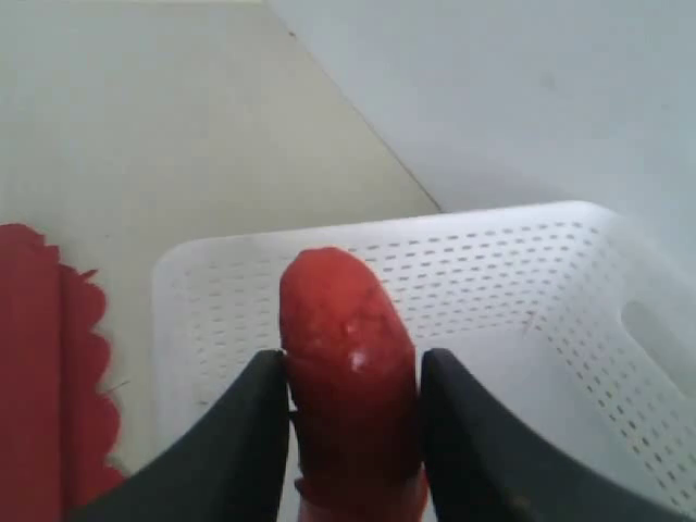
From the viewpoint of this photo, the point at x=493, y=325 is 11.9 in away.
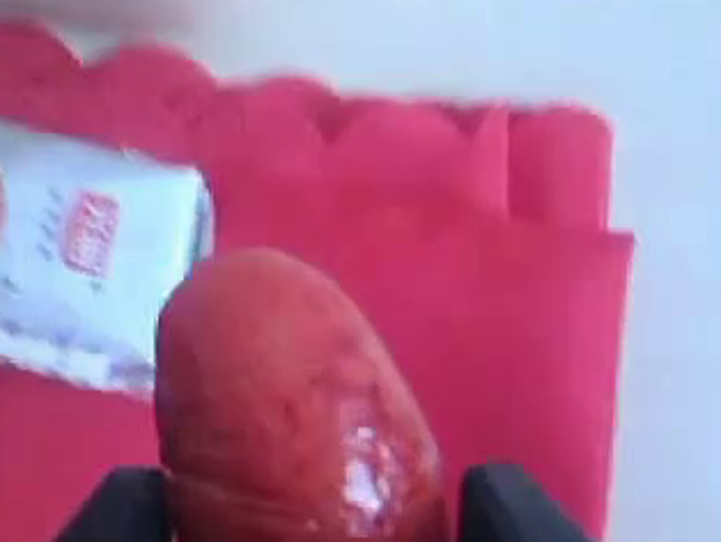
From the viewpoint of this photo, the point at x=136, y=513 is 4.1 in away.
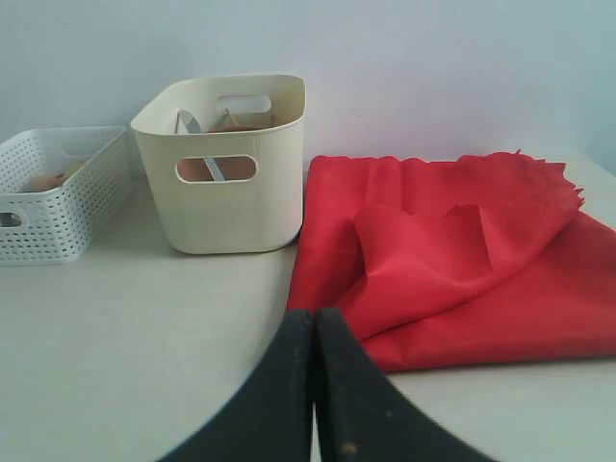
From the viewpoint of this photo, the point at x=171, y=218 is 19.6 in away.
